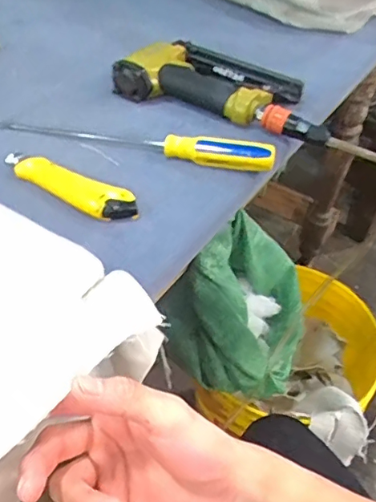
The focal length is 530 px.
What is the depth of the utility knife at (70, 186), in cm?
50.9
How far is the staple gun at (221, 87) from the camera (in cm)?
64.0
